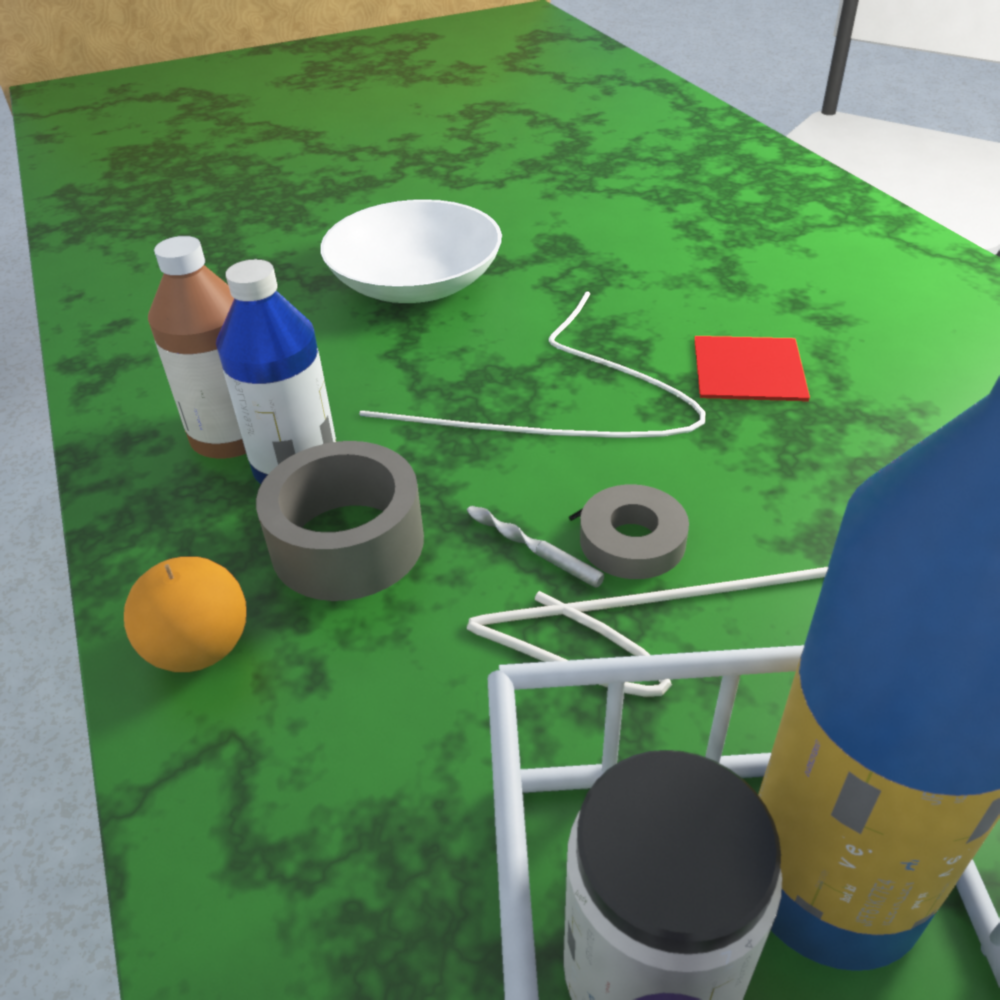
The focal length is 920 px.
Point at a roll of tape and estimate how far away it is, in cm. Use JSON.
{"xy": [352, 551], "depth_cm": 57.0}
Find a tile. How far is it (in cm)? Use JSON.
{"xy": [750, 368], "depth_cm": 76.5}
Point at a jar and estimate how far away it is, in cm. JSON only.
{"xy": [669, 881], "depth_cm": 32.9}
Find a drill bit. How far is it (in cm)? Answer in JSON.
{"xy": [541, 548], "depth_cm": 61.4}
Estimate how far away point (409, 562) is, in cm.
61.2
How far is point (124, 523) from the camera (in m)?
0.659
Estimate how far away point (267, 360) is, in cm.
60.3
